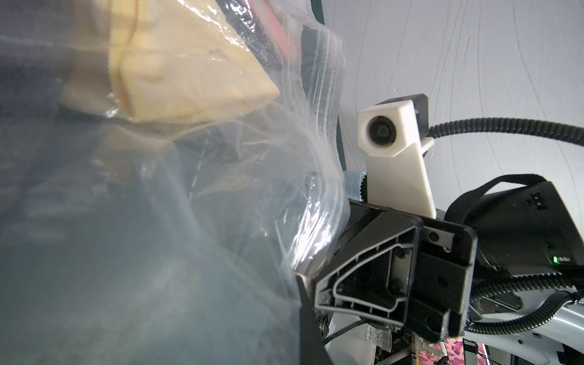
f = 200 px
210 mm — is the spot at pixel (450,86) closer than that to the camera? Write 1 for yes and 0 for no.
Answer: 0
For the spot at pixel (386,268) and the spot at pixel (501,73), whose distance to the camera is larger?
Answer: the spot at pixel (501,73)
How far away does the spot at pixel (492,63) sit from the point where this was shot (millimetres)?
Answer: 454 mm
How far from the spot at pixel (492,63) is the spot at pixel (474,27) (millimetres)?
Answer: 86 mm
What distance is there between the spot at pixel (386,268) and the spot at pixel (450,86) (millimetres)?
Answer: 566 mm
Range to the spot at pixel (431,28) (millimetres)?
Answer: 485 mm
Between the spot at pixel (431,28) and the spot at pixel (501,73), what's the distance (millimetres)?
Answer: 180 mm
